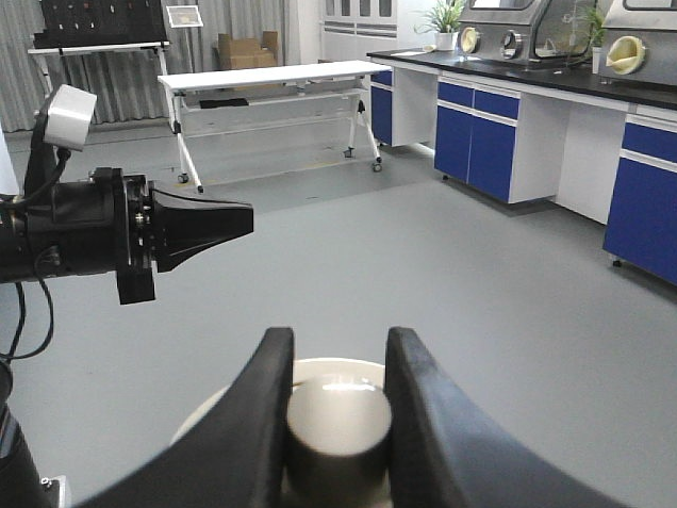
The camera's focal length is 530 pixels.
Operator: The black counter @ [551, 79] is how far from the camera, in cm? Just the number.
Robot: 247.5
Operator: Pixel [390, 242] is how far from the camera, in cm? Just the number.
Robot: 267.9
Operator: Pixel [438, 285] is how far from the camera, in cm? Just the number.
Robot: 228.9
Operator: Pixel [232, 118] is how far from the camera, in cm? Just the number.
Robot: 344.3
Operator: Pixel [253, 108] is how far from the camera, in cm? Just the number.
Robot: 345.0
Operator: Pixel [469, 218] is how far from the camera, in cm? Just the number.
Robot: 293.8
